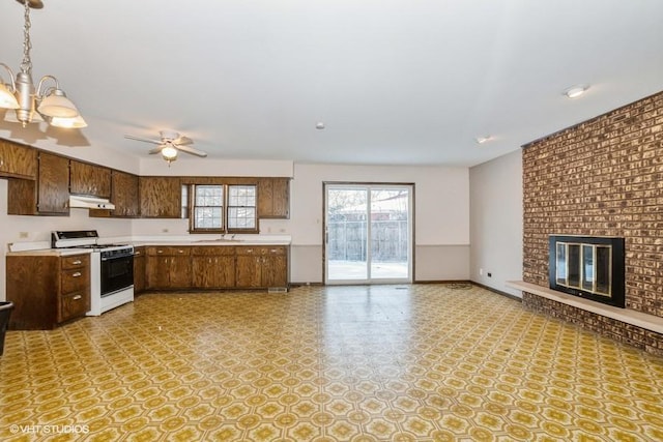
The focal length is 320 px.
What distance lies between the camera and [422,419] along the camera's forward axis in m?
2.20

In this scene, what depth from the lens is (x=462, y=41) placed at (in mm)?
2285

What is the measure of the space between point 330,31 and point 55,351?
4.13 meters

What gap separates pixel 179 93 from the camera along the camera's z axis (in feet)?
10.4

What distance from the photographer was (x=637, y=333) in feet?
11.1

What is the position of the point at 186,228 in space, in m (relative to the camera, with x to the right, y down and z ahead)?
(-3.01, 0.15, 6.56)

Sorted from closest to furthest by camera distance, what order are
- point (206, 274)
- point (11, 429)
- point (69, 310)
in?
1. point (11, 429)
2. point (69, 310)
3. point (206, 274)

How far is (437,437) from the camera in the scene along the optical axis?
2027mm

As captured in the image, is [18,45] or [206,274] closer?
[18,45]

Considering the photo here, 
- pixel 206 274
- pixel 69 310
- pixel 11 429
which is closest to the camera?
pixel 11 429

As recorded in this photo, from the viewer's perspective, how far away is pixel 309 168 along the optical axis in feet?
22.2

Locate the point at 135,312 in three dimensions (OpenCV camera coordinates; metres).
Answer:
(-3.00, 1.39, 4.82)

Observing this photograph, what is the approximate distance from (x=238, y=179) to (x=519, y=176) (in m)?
5.22

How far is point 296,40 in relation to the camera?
2281mm

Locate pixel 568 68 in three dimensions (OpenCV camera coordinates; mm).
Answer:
(1985, -1277, 2645)

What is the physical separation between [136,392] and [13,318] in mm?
2802

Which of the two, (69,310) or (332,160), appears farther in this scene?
(332,160)

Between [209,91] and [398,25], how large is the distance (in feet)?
6.39

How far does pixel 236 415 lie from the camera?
2254 mm

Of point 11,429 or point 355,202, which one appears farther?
point 355,202

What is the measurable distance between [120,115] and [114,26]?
1.97m

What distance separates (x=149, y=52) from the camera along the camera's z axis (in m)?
2.43

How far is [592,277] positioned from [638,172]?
1343 mm
